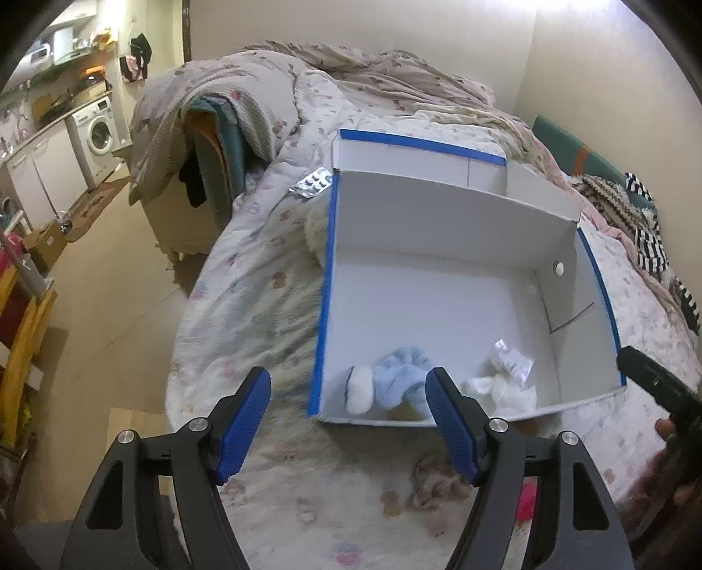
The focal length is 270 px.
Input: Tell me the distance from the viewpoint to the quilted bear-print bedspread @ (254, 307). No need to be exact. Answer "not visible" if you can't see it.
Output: 33 centimeters
